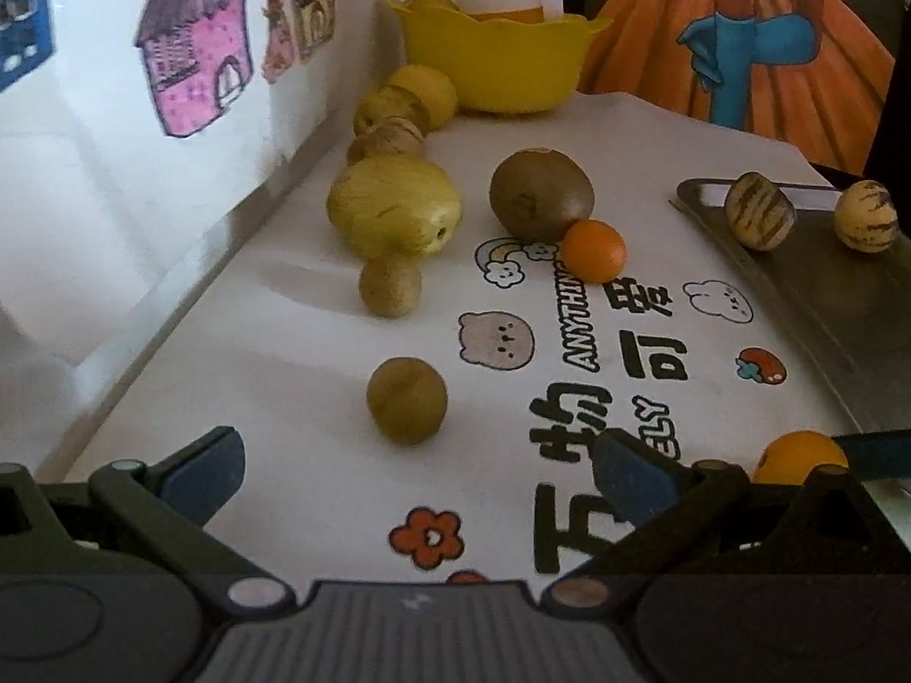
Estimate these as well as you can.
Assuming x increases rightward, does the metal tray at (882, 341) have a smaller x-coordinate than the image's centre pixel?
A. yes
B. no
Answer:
B. no
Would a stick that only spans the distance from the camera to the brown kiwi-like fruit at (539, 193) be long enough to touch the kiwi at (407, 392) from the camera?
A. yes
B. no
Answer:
A. yes
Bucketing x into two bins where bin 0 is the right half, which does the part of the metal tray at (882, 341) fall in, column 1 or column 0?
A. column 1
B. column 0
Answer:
B. column 0
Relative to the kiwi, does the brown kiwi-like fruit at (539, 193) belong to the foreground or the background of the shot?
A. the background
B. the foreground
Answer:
A. the background
